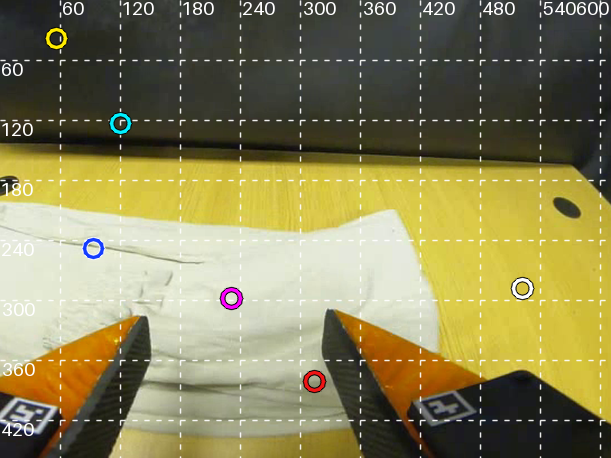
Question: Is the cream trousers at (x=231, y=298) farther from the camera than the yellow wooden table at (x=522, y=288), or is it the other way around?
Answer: The yellow wooden table

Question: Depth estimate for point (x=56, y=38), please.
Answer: 32.1 centimeters

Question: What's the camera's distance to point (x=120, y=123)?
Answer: 45.5 centimeters

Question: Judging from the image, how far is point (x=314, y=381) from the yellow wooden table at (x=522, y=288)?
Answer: 26.9 centimeters

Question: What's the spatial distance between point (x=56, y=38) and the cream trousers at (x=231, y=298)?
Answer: 43.1 centimeters

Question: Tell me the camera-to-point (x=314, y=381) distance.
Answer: 24.1 centimeters

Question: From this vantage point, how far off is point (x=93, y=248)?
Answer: 31.3 centimeters

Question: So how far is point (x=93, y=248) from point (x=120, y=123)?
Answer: 25.3 centimeters

